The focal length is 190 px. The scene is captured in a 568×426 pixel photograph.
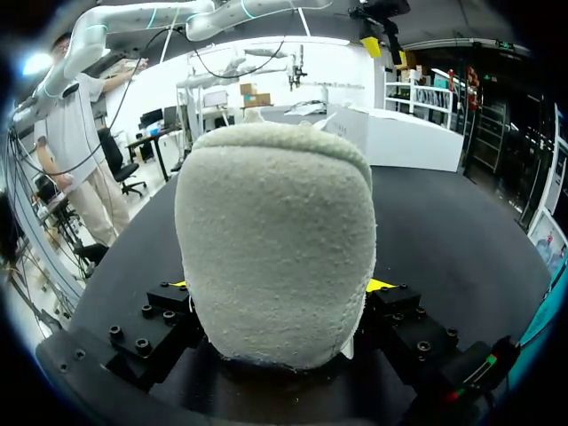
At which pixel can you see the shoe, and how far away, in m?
(275, 257), 0.048 m

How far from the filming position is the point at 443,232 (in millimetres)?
166

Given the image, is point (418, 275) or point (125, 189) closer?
point (418, 275)

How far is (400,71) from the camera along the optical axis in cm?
305.1

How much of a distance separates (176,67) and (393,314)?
5117 millimetres

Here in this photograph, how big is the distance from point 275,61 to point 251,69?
0.990ft

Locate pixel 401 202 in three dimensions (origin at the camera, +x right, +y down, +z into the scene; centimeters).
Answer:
(15.9, -0.9, 22.3)

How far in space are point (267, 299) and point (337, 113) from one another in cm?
55.4

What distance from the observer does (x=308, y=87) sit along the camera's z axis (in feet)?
10.979

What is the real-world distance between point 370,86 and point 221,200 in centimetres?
493.3

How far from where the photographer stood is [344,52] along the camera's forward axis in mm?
3015

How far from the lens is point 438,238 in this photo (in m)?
0.159

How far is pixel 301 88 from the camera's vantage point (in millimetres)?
3370

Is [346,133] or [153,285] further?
[346,133]

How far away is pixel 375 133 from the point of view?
0.974 feet

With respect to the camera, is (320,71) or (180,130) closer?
(180,130)

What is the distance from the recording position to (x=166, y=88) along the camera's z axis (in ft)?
10.220

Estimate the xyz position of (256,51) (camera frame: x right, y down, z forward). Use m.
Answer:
(-0.219, -1.200, 1.046)
